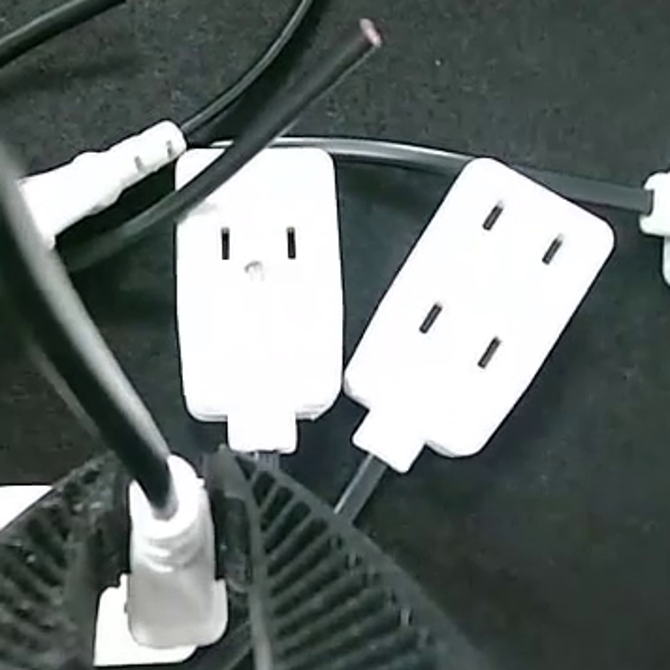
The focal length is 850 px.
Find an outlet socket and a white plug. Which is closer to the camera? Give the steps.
Outlet socket: pixel (258, 298), depth ≈ 15.1 cm
White plug: pixel (164, 584), depth ≈ 12.3 cm
Comparison: 12.3 < 15.1
Closer to the camera: white plug
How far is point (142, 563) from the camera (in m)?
0.12
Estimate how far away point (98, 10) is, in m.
0.18
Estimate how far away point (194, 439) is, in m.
0.16
